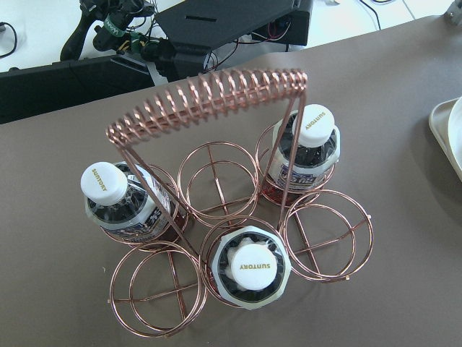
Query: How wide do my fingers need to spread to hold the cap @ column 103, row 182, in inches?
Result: I'd put it at 1.3 inches.
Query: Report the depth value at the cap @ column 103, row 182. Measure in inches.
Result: About 9.8 inches.
